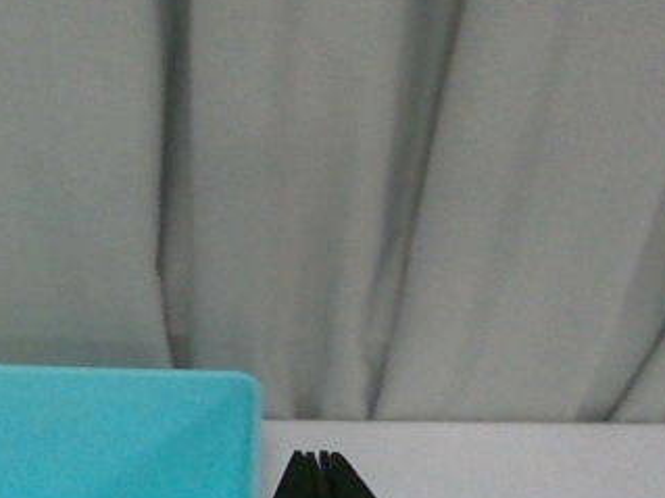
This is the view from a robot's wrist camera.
Is it more than 1m from the camera to the spot at pixel 595,238? Answer in JSON. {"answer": false}
Is the spot at pixel 534,494 more remote from the camera than the spot at pixel 420,213? Answer in JSON. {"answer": true}
Quick one: depth of the spot at pixel 616,321 in m? Answer in JSON. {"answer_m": 0.498}
How far away does the spot at pixel 384,315 sit from the point where this was shot in m? Answer in JSON. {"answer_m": 0.486}
What distance is there between the spot at pixel 420,213 and the spot at pixel 384,315 in m? Answer in JSON. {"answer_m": 0.079}
